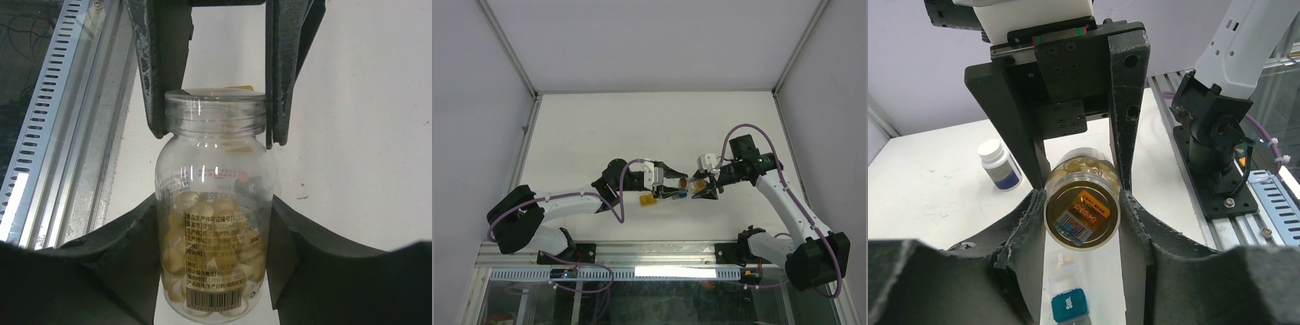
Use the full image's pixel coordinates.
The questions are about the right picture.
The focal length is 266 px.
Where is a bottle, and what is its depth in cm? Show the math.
Pixel: (999, 164)
Edge pixels: (984, 142), (1014, 187)
Size in the image = √((1014 - 984)² + (187 - 142)²) = 54 px
Physical size ≈ 9.3 cm
Depth = focal length × physical size / size in the image = 266 × 9.3 / 54 = 45.8 cm
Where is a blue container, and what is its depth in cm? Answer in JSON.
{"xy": [1068, 305], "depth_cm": 29.8}
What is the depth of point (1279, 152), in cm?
40.8
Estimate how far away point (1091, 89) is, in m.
0.174
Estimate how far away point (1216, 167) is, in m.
0.386
